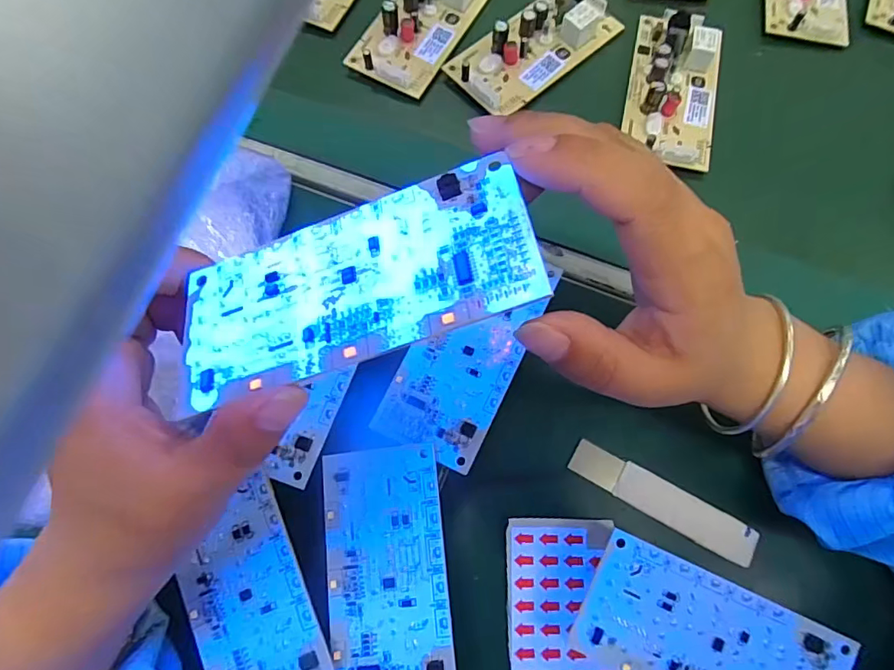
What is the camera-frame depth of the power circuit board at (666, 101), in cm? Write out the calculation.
Opposite edges: (684, 9), (667, 165)
True span parallel to the image plane ≈ 9.7 cm
Span in the image = sqrt((684 - 667)^2 + (165 - 9)^2) = 157 px
Focal length ≈ 500 px
Distance = focal length * true span / span in the image = 500 * 9.7 / 157 = 30.9 cm
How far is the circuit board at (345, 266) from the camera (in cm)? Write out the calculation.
Opposite edges: (183, 347), (532, 222)
True span parallel to the image plane ≈ 11.1 cm
Span in the image = sqrt((532 - 183)^2 + (347 - 222)^2) = 371 px
Distance = focal length * true span / span in the image = 500 * 11.1 / 371 = 15.0 cm
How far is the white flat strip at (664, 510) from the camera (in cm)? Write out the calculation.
Opposite edges: (572, 453), (754, 551)
True span parallel to the image plane ≈ 10.4 cm
Span in the image = sqrt((754 - 572)^2 + (551 - 453)^2) = 207 px
Distance = focal length * true span / span in the image = 500 * 10.4 / 207 = 25.1 cm
